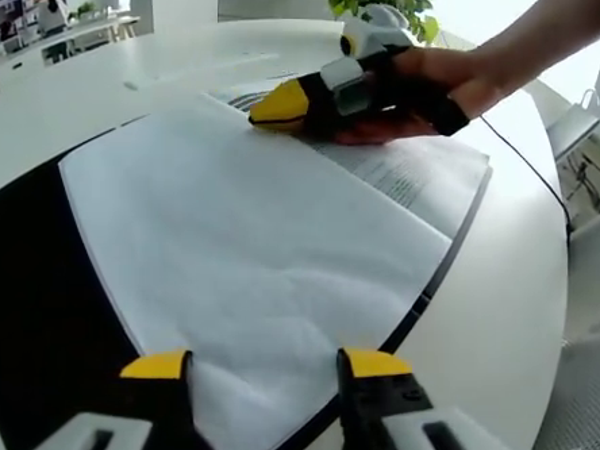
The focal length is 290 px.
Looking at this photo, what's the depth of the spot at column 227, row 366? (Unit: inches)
4.5
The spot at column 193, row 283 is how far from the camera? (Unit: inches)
5.6
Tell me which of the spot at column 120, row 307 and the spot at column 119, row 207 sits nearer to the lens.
spot at column 120, row 307
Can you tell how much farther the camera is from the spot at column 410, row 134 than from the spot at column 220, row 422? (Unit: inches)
5.6
